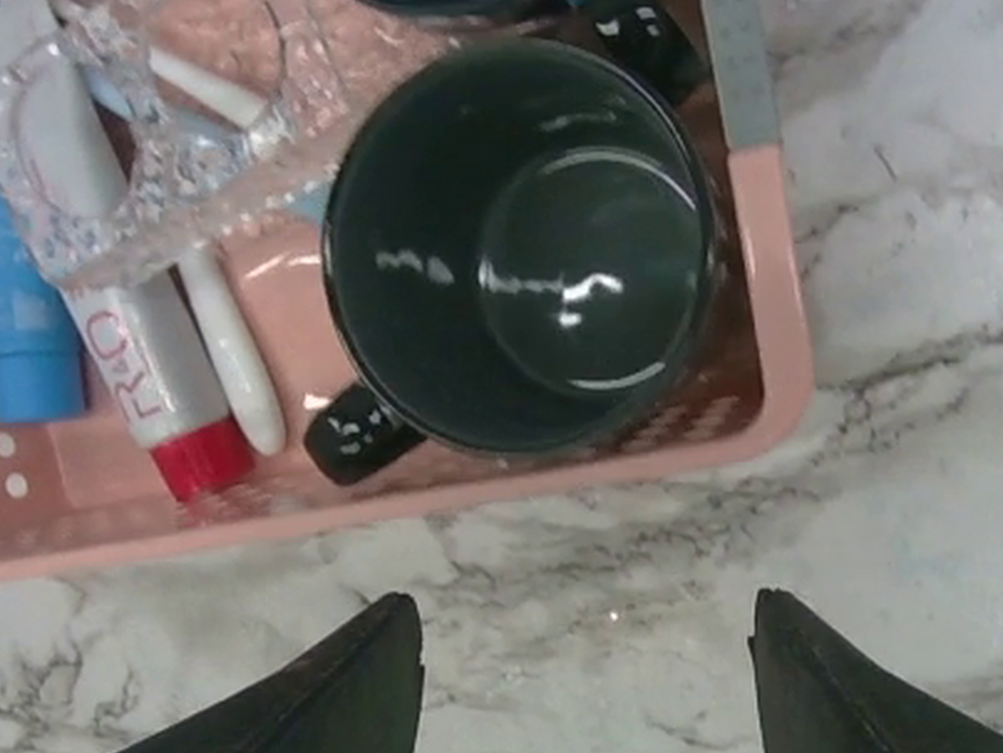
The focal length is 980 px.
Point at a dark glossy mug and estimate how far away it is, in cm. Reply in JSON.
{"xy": [520, 222], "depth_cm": 28.6}
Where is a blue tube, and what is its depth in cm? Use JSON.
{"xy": [28, 339], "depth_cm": 32.2}
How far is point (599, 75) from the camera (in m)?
0.203
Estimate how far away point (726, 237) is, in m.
0.215
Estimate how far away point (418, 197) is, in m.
0.240
